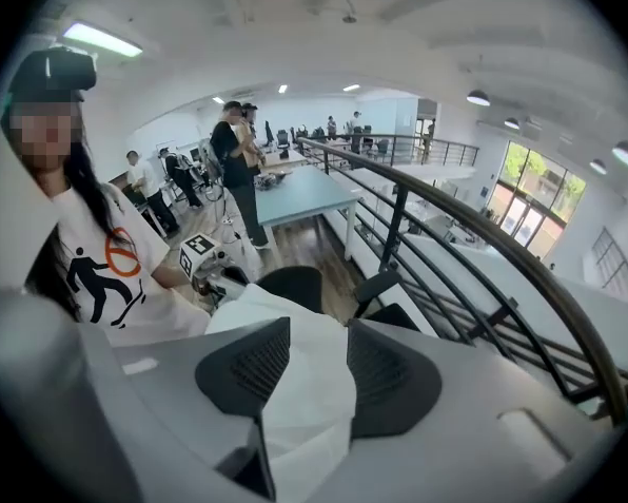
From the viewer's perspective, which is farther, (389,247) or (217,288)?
(389,247)

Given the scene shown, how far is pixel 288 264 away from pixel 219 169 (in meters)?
1.194

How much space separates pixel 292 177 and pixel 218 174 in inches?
29.88

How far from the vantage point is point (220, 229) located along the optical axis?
2.459m

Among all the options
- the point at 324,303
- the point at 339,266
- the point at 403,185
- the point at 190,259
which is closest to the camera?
the point at 190,259

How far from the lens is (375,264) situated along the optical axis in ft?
4.994

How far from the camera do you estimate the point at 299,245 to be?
196.4cm

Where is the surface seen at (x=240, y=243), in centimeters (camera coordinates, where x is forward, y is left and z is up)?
(214.7, 103.5, 11.2)

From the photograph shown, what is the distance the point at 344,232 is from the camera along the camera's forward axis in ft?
6.159

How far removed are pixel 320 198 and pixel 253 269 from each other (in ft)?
3.708

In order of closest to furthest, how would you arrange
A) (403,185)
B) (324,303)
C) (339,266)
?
(403,185)
(324,303)
(339,266)

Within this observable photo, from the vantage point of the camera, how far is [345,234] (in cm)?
185.5

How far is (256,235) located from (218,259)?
5.293 ft

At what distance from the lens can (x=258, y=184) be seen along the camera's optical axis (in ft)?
4.629

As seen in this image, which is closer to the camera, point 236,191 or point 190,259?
point 190,259

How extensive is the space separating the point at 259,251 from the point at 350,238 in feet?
3.795

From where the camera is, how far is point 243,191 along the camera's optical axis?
1.493 meters

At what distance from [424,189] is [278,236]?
1.776m

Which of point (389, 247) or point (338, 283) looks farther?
point (338, 283)

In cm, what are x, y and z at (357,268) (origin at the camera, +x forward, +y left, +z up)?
(163.8, -46.0, -18.1)

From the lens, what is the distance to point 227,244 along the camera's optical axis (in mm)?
2163

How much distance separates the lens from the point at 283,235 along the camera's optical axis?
2132mm

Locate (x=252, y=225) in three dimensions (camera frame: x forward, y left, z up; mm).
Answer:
(1775, 718, 301)
